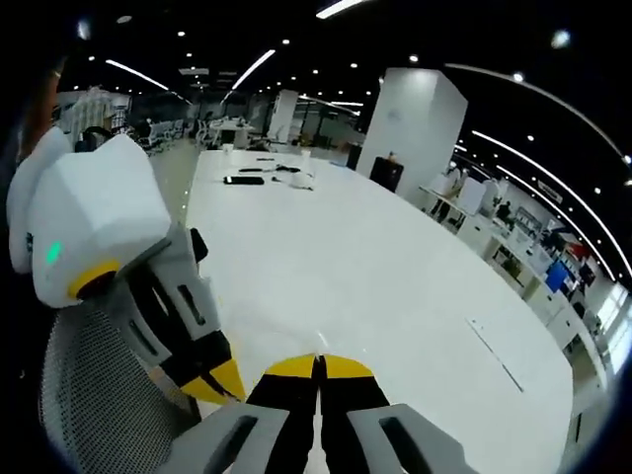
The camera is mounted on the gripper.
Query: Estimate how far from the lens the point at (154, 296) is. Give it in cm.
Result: Around 9.9 centimetres.
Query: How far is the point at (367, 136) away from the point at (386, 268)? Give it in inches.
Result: Around 113.1 inches.
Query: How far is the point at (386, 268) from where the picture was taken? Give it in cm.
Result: Around 51.6 centimetres.
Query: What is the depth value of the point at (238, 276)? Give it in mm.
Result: Around 364 millimetres.
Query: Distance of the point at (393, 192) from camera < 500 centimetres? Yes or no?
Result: Yes.
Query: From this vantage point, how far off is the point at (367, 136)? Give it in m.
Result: Around 2.704 metres.
